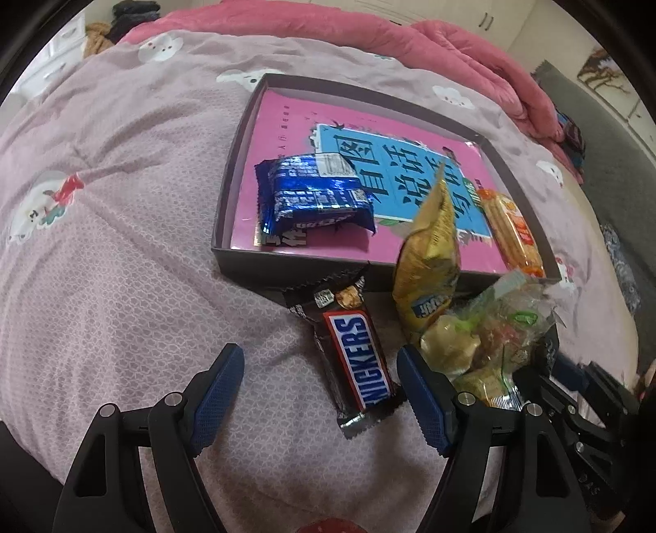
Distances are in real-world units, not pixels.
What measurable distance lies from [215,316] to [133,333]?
1.79 inches

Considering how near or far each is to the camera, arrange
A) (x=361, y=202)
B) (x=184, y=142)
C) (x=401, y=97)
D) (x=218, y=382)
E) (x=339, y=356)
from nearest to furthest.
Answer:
(x=218, y=382)
(x=339, y=356)
(x=361, y=202)
(x=184, y=142)
(x=401, y=97)

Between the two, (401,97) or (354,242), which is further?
(401,97)

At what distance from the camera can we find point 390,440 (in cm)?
11.3

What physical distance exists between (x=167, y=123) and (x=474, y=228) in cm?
30.0

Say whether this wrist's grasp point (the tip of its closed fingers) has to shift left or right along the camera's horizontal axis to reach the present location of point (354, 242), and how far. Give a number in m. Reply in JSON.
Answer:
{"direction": "right", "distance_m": 0.020}

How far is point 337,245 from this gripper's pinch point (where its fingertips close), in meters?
0.06

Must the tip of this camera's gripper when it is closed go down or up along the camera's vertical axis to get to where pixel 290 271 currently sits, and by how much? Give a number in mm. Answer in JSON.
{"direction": "up", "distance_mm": 39}

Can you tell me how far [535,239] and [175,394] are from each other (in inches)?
12.88

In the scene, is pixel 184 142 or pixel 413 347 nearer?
pixel 413 347

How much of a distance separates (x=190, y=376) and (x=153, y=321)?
3.3 cm

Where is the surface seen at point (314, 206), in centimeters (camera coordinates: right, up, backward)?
(-0.5, 4.1, -13.3)

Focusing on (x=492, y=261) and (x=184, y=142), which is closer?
(x=184, y=142)

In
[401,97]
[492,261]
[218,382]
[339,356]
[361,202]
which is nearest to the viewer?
[218,382]

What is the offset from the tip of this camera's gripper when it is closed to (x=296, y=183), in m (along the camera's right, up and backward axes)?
(-0.015, 0.090, -0.006)

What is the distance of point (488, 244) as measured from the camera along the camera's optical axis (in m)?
0.20

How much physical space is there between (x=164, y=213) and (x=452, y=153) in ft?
1.00

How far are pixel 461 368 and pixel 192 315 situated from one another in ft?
0.45

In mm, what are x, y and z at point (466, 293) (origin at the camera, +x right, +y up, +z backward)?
(102, -9, -160)

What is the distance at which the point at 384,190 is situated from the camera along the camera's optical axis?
7.38 inches

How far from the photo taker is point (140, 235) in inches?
4.49

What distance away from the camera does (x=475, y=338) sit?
11.2cm

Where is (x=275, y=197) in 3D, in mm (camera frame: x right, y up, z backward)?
(-26, 46, -133)

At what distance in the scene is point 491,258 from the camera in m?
0.19

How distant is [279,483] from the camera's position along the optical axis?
0.303ft

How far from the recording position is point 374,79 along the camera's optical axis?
287 millimetres

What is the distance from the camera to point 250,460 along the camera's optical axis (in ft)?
0.31
